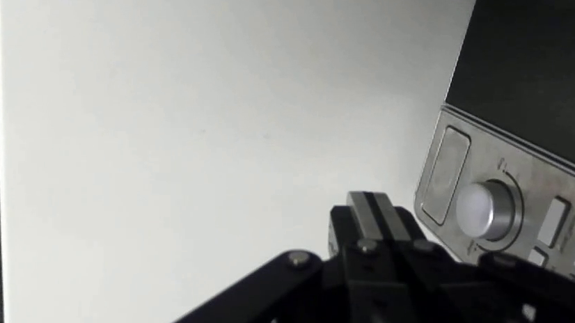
* **the pale round knob width estimate:** 3.3 cm
* **the pale round knob depth estimate:** 24.8 cm
